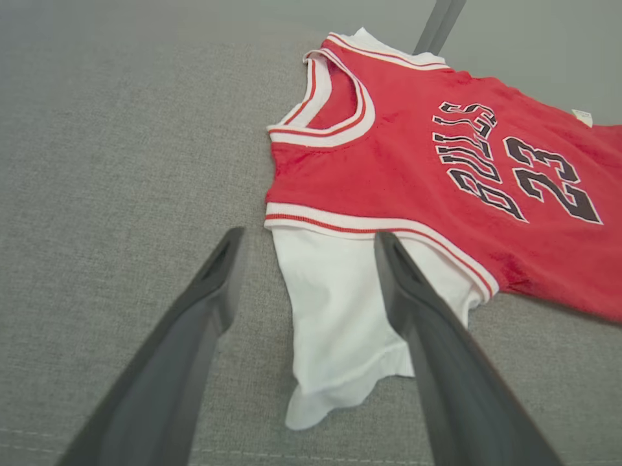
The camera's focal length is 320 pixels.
Estimate the camera's range to the spot at pixel (484, 330). I need it in centimetres. Leave out the unit.
19.4
Quick one: depth of the spot at pixel (472, 205), in centimetres? Leave out the unit.
23.1
Quick sanity check: the spot at pixel (188, 55) more than 10 cm out from the camera? Yes or no?
yes
Measure the spot at pixel (142, 186) to the spot at pixel (472, 205), straight line. I need it in centimetres. Leave out the unit.
22.4
Depth check: which is nearer the camera, the spot at pixel (142, 186) or the spot at pixel (100, 285)?
spot at pixel (100, 285)
Give me the depth of the spot at pixel (540, 266). I need it in centimetres. Leave out the unit.
21.6
Judging from the image, how far is the spot at pixel (484, 330) from the spot at pixel (126, 384), in centimetres? Leave out the unit.
19.7
